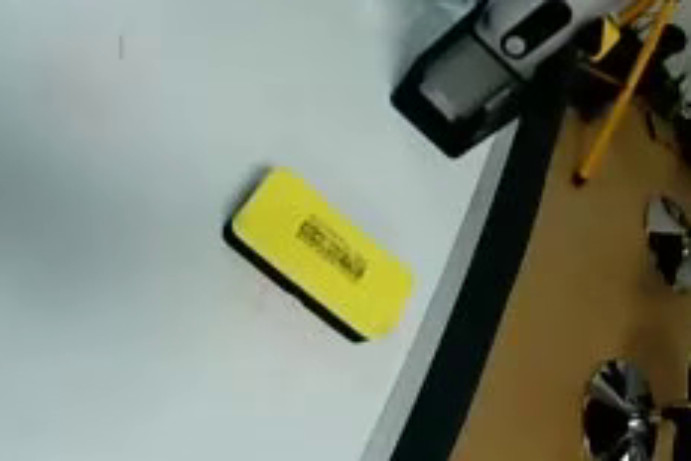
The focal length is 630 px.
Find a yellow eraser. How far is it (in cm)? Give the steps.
Position in the image: (287, 227)
Edges: (248, 196), (398, 318)
Size in the image = √((398 - 248)² + (318 - 196)²) = 193 px
Real size ≈ 11.2 cm
Distance from the camera = focal length · real size / size in the image = 630 · 11.2 / 193 = 36.6 cm
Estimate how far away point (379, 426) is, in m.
0.343
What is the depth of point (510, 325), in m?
1.494
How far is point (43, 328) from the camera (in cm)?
27.8
